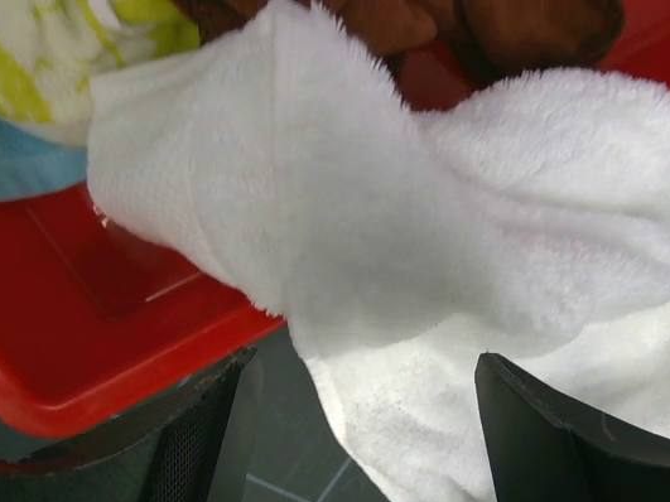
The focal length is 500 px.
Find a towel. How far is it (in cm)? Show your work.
Position in the image: (548, 223)
Opposite edges: (297, 349), (638, 80)
Span in the image = sqrt((638 - 297)^2 + (349 - 80)^2) = 434 px
Physical span ≈ 15.3 cm
Depth = focal length * physical span / span in the image = 500 * 15.3 / 434 = 17.6 cm
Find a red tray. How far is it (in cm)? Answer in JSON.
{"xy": [94, 318], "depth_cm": 22.2}
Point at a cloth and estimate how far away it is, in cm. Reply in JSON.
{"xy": [41, 49], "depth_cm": 18.0}
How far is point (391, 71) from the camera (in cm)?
21.3
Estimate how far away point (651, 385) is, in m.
0.271
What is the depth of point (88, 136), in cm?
18.7
